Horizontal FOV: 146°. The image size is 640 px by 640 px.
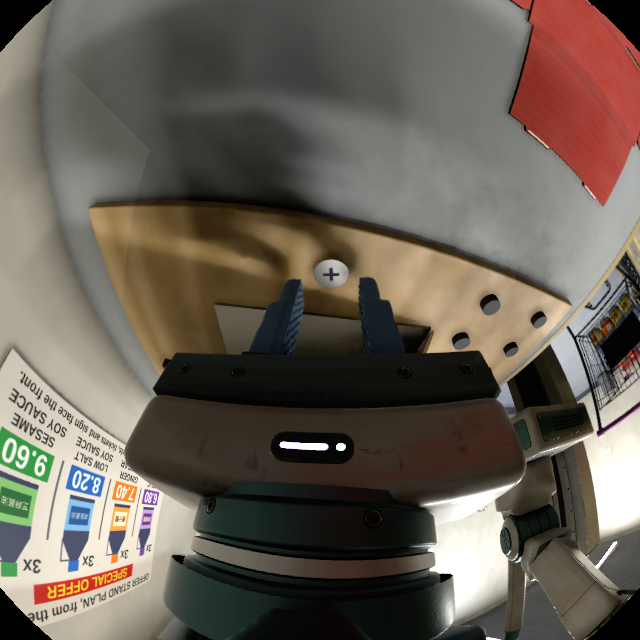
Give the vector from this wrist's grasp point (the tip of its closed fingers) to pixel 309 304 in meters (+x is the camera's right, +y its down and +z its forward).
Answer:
(-0.015, 0.006, 0.036)

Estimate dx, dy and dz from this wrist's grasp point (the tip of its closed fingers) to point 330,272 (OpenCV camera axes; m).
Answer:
(0.000, -0.014, 0.006)

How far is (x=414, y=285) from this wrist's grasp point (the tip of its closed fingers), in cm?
6.7

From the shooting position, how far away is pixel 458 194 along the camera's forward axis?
0.135m

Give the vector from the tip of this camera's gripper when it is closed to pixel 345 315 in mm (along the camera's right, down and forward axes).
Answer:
(14, 15, 43)

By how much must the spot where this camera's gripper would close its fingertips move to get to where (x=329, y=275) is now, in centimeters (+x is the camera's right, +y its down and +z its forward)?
(-0.1, -1.2, 0.8)

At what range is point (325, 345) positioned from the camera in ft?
0.760

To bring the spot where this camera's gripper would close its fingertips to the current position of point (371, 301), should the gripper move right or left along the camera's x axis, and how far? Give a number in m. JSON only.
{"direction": "right", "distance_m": 0.020}

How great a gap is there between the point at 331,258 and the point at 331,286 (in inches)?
0.90

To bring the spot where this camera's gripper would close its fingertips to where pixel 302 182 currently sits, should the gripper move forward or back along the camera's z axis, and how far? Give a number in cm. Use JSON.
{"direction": "back", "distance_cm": 2.3}

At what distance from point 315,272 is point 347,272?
0.86 inches

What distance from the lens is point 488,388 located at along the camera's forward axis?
6.0 cm

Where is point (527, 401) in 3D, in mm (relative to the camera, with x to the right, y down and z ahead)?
(590, 232, 517)

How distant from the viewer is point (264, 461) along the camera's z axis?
49 mm

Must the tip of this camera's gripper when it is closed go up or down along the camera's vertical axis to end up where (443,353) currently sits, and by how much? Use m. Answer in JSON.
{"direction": "down", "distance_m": 0.030}

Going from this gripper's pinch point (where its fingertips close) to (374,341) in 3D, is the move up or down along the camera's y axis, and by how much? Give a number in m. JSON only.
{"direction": "down", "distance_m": 0.028}

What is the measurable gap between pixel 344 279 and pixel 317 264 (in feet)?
0.073

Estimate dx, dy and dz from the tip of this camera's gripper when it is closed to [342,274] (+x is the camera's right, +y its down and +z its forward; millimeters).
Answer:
(8, -13, 8)

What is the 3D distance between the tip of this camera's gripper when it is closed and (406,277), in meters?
0.059

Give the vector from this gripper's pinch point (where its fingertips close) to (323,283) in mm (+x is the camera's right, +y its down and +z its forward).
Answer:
(-5, -7, 14)
